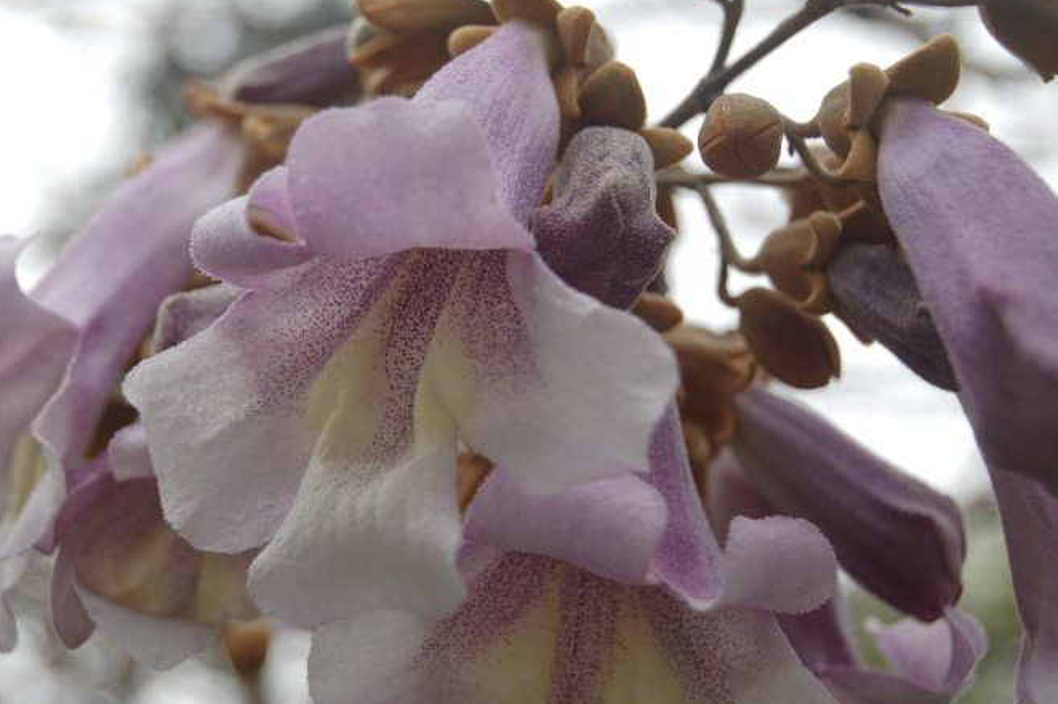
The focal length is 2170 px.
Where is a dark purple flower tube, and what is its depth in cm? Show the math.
Pixel: (855, 504)
Edge pixels: (737, 404), (959, 592)
Span in pixels = sqrt((959 - 737)^2 + (592 - 404)^2) = 291 px
Actual span: about 3.0 cm
Depth = focal length * actual span / span in pixels = 2170 * 3.0 / 291 = 22.4 cm
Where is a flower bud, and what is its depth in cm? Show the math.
Pixel: (604, 218)
Edge pixels: (602, 128), (605, 303)
Span in pixels = sqrt((605 - 602)^2 + (303 - 128)^2) = 175 px
Actual span: about 1.5 cm
Depth = focal length * actual span / span in pixels = 2170 * 1.5 / 175 = 18.6 cm
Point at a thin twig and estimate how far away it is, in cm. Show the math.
Pixel: (717, 178)
Edge pixels: (657, 178), (810, 176)
Span in pixels = sqrt((810 - 657)^2 + (178 - 176)^2) = 153 px
Actual span: about 1.6 cm
Depth = focal length * actual span / span in pixels = 2170 * 1.6 / 153 = 22.7 cm
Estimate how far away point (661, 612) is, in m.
0.193
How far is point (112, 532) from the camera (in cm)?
21.2
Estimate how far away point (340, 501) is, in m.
0.174
